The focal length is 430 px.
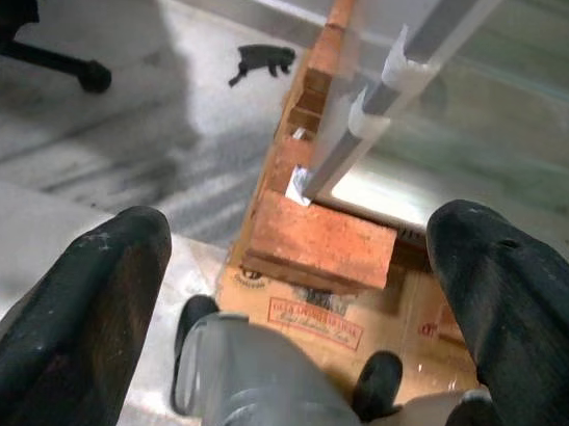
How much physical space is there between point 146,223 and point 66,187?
730 millimetres

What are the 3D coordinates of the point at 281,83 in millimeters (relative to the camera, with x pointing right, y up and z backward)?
(-7, 260, -838)

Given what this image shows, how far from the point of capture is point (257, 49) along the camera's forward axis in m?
0.84

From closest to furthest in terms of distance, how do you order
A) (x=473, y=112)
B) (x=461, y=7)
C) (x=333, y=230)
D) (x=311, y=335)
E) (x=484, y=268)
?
(x=484, y=268) < (x=461, y=7) < (x=473, y=112) < (x=333, y=230) < (x=311, y=335)

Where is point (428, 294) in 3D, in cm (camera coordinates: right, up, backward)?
(26.2, -15.0, -77.3)

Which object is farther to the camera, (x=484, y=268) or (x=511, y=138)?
(x=511, y=138)

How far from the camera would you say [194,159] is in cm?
77.5

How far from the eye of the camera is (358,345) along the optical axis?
73.6 cm

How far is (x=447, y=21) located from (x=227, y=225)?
559 mm

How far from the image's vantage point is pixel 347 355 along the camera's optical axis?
72.9 centimetres

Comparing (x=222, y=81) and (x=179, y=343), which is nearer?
(x=179, y=343)

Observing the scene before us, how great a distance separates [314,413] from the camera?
0.611 feet

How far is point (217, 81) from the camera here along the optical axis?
0.82m

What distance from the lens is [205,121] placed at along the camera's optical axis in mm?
796

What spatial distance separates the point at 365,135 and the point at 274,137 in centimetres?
44.4

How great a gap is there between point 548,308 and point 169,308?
2.270 ft

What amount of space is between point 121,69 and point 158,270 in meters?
0.81

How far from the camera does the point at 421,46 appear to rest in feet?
0.90

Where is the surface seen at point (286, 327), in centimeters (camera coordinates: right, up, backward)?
(0.3, -19.7, -72.1)

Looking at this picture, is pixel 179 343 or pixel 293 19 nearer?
pixel 179 343

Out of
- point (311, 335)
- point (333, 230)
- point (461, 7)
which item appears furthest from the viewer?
point (311, 335)

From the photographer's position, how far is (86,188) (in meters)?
0.73

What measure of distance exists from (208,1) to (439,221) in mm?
865
